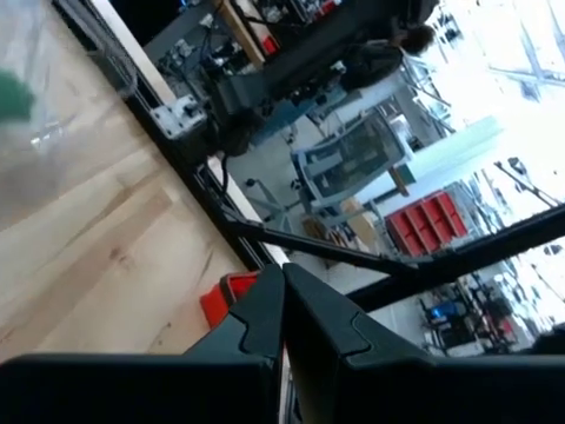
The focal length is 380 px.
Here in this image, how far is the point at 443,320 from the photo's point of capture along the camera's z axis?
4.596m

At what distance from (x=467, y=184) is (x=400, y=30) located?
15.783 feet

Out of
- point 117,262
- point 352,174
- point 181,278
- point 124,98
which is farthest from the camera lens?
point 352,174

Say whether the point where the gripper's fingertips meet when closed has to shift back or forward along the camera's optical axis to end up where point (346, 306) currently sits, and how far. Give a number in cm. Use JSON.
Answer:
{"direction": "back", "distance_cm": 3.2}

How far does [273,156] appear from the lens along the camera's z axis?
3562 mm

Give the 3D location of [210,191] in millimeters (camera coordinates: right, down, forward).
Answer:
(-117, -33, 607)

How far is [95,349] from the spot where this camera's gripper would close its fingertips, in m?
0.281

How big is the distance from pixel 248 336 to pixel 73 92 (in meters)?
0.498

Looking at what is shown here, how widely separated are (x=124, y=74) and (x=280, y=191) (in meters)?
2.822

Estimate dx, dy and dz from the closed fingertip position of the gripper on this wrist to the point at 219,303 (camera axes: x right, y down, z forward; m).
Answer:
(-0.079, 0.093, 0.356)

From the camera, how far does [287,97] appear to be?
53.3 centimetres

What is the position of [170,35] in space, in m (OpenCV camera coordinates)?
(-0.619, -0.966, 2.048)

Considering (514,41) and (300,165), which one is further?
(514,41)

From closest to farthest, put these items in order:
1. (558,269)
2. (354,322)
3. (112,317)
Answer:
(354,322) < (112,317) < (558,269)

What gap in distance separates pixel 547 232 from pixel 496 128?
14.827 ft

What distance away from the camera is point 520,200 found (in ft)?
14.742

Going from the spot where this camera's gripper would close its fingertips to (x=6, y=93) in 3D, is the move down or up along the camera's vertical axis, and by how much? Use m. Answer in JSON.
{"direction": "up", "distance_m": 0.140}

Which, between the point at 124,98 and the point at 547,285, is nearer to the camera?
the point at 124,98

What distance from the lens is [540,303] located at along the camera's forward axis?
4280 millimetres

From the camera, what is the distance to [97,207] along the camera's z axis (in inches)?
15.65

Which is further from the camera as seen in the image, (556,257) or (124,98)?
(556,257)

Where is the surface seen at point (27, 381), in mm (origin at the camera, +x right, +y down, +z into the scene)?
(-23, 15, 32)

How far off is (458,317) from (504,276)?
2.248 feet

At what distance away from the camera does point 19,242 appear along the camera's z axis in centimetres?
29.8

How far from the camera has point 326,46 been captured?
49.7cm

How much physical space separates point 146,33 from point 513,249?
7.080 ft

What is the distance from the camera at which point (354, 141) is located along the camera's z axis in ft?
9.504
